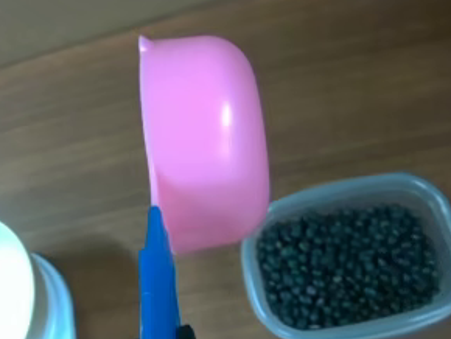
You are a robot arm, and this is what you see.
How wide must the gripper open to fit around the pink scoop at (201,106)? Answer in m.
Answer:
0.033m
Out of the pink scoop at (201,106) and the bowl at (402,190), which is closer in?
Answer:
the pink scoop
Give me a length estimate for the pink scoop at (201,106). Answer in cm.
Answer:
6.2cm
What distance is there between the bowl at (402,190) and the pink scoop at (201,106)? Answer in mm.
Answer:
312mm
